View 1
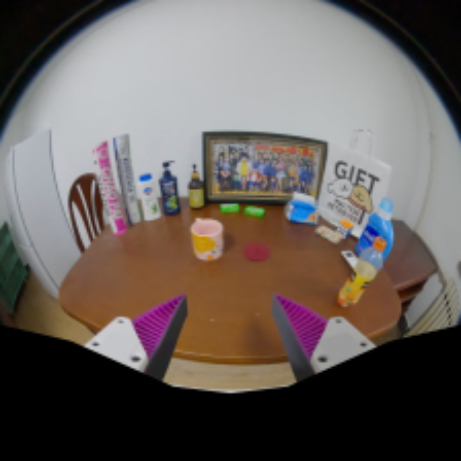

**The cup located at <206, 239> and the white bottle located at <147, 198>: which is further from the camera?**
It would be the white bottle.

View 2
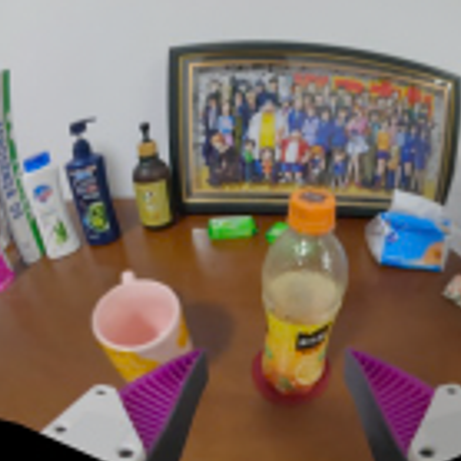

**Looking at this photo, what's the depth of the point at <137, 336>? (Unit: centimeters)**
Approximately 31.7cm.

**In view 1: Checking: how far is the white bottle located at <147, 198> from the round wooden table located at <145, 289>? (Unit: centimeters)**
Roughly 40.4cm.

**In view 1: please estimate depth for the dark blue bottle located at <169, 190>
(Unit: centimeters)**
I'd estimate 71.6cm.

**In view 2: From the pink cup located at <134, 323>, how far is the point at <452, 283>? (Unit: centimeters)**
approx 46.8cm

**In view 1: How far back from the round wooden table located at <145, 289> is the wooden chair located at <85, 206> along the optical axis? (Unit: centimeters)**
The wooden chair located at <85, 206> sits 34.9cm further back.

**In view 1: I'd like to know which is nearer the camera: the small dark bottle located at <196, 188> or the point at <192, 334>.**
The point at <192, 334> is the nearer one.

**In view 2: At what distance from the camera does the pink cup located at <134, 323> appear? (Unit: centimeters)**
It's about 31.4cm away.

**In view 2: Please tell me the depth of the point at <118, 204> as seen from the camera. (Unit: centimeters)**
Roughly 69.5cm.

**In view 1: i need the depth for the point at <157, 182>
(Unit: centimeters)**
The point at <157, 182> sits about 90.9cm away.

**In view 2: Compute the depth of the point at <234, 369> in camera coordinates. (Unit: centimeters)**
That's 30.5cm.

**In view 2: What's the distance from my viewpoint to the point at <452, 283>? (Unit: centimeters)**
35.6cm.

